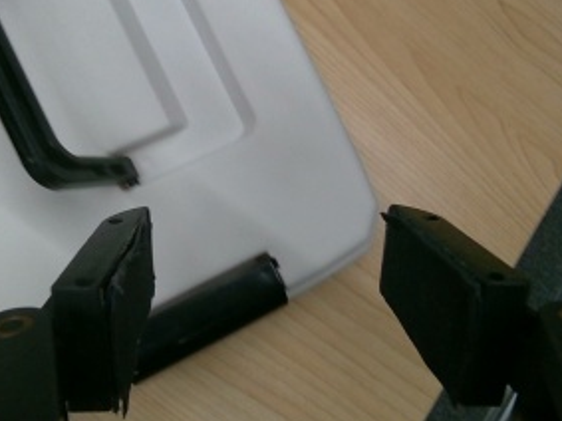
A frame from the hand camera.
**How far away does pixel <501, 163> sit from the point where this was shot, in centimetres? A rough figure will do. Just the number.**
23

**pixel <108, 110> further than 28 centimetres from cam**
Nope

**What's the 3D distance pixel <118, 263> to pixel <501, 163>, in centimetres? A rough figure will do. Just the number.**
21

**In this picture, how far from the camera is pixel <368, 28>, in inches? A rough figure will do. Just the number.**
9

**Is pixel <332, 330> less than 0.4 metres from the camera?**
Yep

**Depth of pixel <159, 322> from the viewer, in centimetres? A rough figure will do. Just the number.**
17

